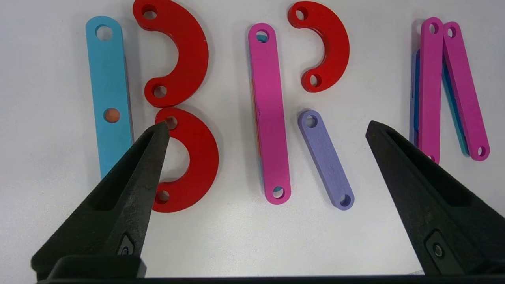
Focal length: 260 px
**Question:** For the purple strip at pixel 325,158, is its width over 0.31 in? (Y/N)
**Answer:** Y

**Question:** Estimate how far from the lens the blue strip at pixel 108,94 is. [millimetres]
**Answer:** 157 mm

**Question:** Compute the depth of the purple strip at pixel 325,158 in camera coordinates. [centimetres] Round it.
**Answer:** 20 cm

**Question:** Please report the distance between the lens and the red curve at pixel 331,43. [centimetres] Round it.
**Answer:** 20 cm

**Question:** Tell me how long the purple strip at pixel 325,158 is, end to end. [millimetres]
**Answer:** 88 mm

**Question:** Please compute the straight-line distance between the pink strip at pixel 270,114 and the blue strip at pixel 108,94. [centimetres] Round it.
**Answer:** 11 cm

